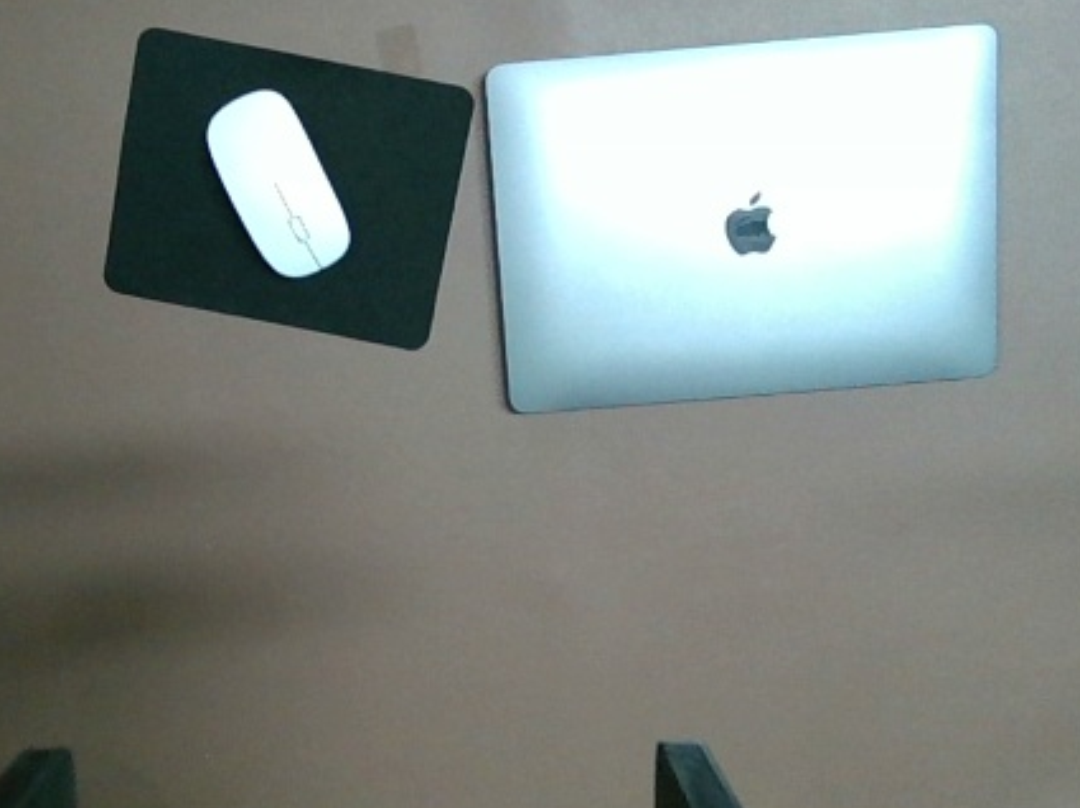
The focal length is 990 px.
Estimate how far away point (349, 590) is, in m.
0.643
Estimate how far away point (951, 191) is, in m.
0.589
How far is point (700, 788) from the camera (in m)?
0.131
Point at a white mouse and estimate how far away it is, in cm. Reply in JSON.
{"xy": [275, 179], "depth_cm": 58.1}
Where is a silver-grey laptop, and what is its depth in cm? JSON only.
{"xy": [738, 219], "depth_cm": 59.4}
